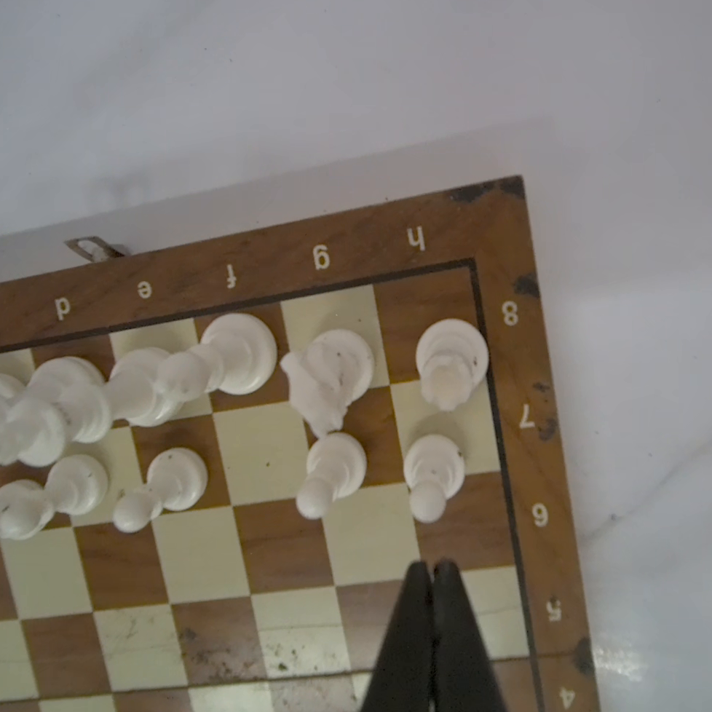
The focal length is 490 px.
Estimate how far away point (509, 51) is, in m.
0.131
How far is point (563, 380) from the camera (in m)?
0.138
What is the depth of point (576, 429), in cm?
14.0
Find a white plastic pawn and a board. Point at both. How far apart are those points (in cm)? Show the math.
White plastic pawn: at (433, 465), depth ≈ 12.4 cm
Board: at (180, 644), depth ≈ 14.5 cm
Difference across the image ≈ 9.3 cm
Depth difference = 14.5 - 12.4 = 2.1 cm
Distance = √(difference across the image² + depth difference²) = √(9.3² + 2.1²) = 9.5 cm
